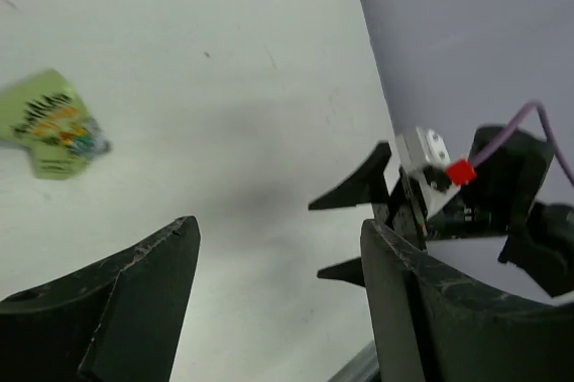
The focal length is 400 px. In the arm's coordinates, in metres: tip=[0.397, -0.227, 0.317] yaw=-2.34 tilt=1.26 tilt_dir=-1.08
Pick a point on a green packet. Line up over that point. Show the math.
Green packet: pixel (47, 122)
Spot straight below the gripper: (58, 257)
Offset right in the picture ≈ -0.030 m
Offset up in the picture ≈ 0.119 m
Picture right, in the arm's axes = (cos(yaw), sin(yaw)) = (cos(-2.34), sin(-2.34)) = (-0.696, -0.718)
Picture up, in the arm's axes = (-sin(yaw), cos(yaw)) = (0.718, -0.696)
Move = offset right * picture right + offset up * picture up = -0.030 * (-0.696, -0.718) + 0.119 * (0.718, -0.696) = (0.106, -0.061) m
Goal = tip + move = (0.397, -0.227) + (0.106, -0.061) = (0.503, -0.288) m
Length of the move = sqrt(0.106^2 + (-0.061)^2) = 0.122 m
Lined up already (within 0.02 m)? 0.122 >= 0.02, so no
